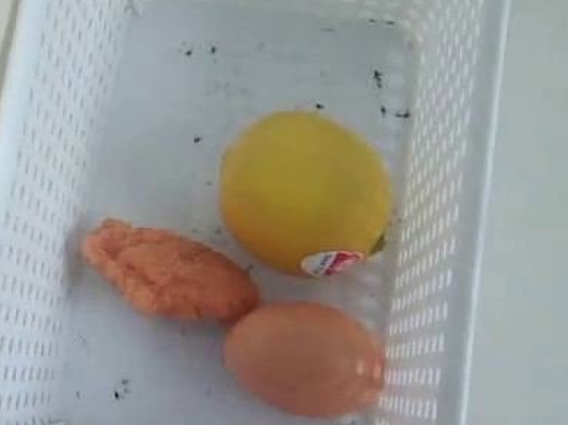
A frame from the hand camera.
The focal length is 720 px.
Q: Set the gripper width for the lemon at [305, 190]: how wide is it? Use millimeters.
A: 61
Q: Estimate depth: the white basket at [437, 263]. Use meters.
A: 0.228
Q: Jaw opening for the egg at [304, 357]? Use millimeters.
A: 40
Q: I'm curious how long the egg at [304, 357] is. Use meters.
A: 0.057
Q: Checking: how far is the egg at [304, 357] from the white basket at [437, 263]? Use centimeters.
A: 5.6
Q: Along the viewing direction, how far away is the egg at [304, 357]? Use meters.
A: 0.253
